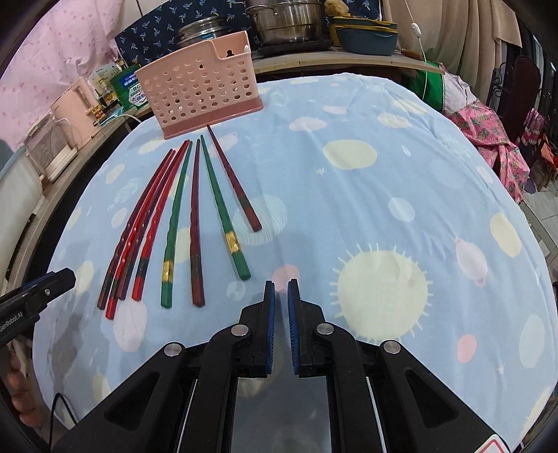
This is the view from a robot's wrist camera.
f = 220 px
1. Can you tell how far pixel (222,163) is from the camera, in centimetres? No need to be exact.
23 centimetres.
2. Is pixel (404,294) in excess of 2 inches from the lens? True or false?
True.
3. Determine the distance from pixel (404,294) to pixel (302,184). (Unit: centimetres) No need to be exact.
12 centimetres.
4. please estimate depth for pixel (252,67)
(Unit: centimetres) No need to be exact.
26 centimetres.
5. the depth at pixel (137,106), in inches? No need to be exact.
22 inches.
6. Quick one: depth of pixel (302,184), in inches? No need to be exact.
7 inches.
